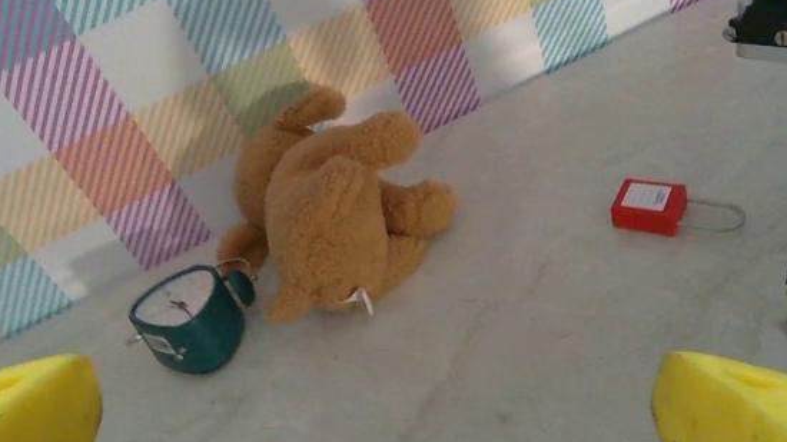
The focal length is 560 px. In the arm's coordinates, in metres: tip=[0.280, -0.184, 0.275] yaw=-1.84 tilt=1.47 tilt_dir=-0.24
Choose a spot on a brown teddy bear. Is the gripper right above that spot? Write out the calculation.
Brown teddy bear: at (344, 232)
Spot straight below the gripper: below the picture
Error right in the picture ≈ -0.078 m
Error up in the picture ≈ 0.277 m
Picture right, in the arm's axes = (cos(yaw), sin(yaw)) = (cos(-1.84), sin(-1.84)) = (-0.266, -0.964)
Picture up, in the arm's axes = (-sin(yaw), cos(yaw)) = (0.964, -0.266)
Move = error right × picture right + error up × picture up = -0.078 × (-0.266, -0.964) + 0.277 × (0.964, -0.266) = (0.288, 0.002) m
Target = tip + move = (0.280, -0.184) + (0.288, 0.002) = (0.568, -0.182) m
Length of the move = √(0.288² + 0.002²) = 0.288 m
Lined up (within 0.02 m)? 0.288 ≥ 0.02, so no
